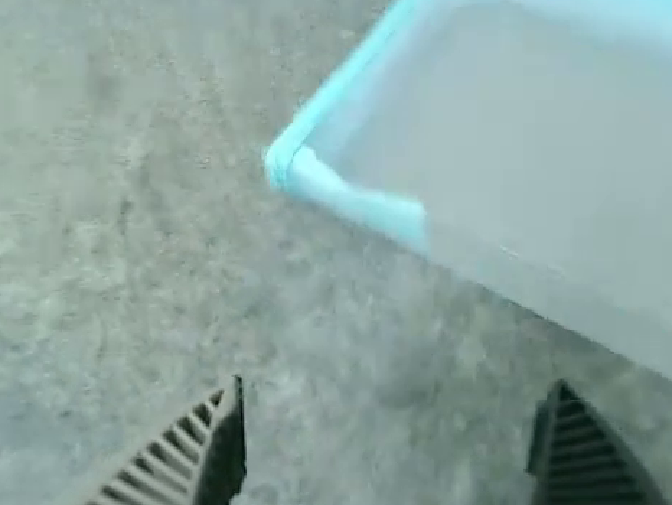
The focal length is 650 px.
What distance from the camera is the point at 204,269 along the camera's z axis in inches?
8.98

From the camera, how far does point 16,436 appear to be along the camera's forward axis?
21.7cm

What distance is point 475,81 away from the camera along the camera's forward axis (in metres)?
0.238

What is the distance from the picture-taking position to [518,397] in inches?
7.89

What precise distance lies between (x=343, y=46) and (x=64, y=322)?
0.145 meters

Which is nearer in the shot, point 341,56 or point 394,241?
point 394,241

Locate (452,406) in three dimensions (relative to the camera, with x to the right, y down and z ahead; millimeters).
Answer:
(36, 48, 202)

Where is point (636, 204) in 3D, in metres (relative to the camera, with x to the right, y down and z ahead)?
(0.097, -0.015, 0.215)

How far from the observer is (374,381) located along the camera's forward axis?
0.207 meters

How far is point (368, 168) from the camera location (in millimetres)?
231

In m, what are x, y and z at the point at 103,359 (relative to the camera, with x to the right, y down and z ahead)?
(-0.081, 0.037, 0.222)

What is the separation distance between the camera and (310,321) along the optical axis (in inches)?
8.54

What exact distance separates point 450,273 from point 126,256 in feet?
0.378

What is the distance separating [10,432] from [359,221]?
14.0 centimetres

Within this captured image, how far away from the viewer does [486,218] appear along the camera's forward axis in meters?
0.219

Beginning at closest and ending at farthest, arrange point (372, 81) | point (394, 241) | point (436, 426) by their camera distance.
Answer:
point (436, 426), point (394, 241), point (372, 81)

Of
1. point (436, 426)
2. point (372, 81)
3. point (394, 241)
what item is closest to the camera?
point (436, 426)

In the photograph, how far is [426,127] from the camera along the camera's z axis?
0.768ft

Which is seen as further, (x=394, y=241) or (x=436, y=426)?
(x=394, y=241)

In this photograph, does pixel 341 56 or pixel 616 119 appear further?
pixel 341 56

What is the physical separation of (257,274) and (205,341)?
0.029 meters

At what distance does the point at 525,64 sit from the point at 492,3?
0.094 feet

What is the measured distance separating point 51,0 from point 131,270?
131 mm
